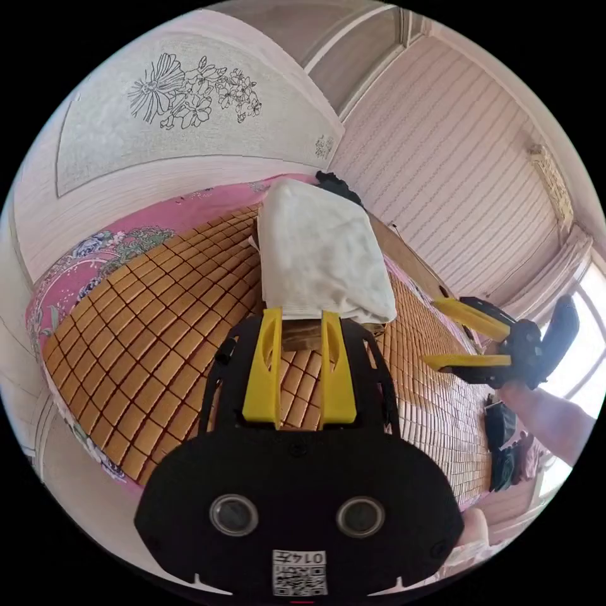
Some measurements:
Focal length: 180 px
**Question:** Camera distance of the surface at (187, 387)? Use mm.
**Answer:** 167

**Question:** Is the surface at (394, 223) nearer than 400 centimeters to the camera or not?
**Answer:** yes

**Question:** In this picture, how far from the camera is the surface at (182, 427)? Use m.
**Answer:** 0.139

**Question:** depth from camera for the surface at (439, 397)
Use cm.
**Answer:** 40.3

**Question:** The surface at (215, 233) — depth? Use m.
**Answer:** 0.330

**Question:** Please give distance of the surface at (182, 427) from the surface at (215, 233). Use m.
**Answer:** 0.351

